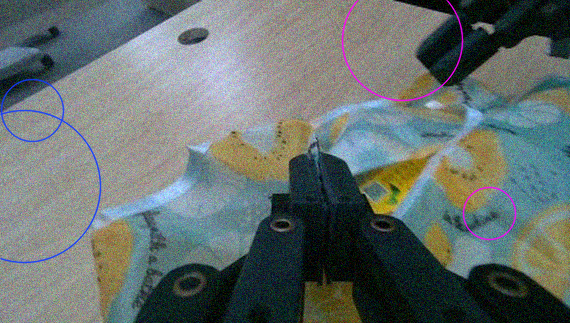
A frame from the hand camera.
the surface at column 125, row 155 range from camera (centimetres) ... 32.1
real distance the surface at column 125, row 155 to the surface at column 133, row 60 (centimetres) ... 18.7
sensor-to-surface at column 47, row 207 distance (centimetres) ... 28.8
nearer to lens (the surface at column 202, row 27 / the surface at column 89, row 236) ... surface at column 89, row 236
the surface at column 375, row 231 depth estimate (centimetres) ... 7.0
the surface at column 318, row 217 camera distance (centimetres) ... 8.0
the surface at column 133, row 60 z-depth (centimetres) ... 43.1
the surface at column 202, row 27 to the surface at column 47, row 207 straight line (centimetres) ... 33.7
